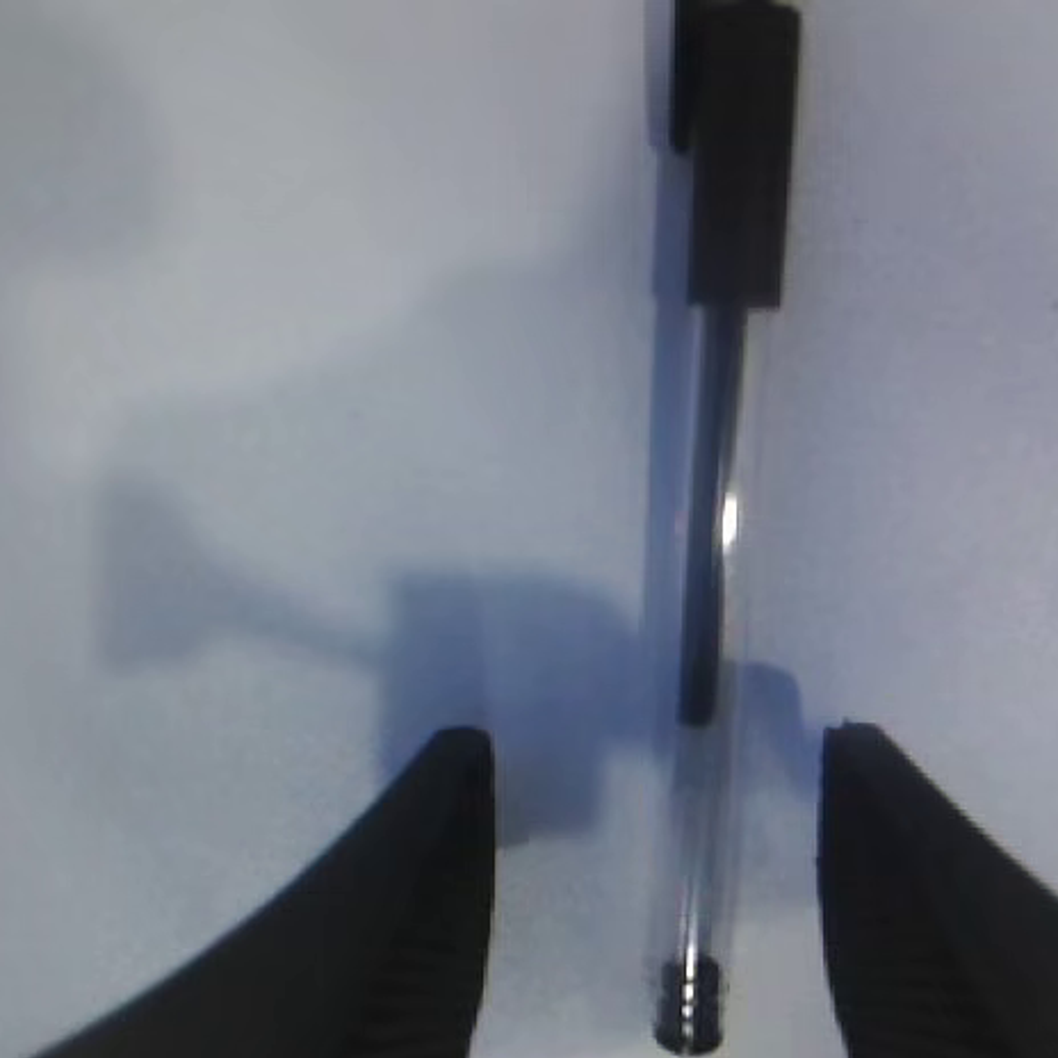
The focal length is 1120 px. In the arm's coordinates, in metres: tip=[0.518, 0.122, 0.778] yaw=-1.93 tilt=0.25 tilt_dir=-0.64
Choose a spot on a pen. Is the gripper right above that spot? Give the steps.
Pen: at (737, 46)
Spot straight below the gripper: (653, 774)
Gap right in the picture ≈ 0.008 m
Gap up in the picture ≈ 0.079 m
Picture right, in the arm's axes = (cos(yaw), sin(yaw)) = (cos(-1.93), sin(-1.93)) = (-0.352, -0.936)
Picture up, in the arm's axes = (-sin(yaw), cos(yaw)) = (0.936, -0.352)
Move = gap right × picture right + gap up × picture up = 0.008 × (-0.352, -0.936) + 0.079 × (0.936, -0.352) = (0.071, -0.035) m
Target = tip + move = (0.518, 0.122) + (0.071, -0.035) = (0.589, 0.087) m
Distance to move = √(0.071² + (-0.035)²) = 0.079 m
Lined up (within 0.02 m)? 0.079 ≥ 0.02, so no
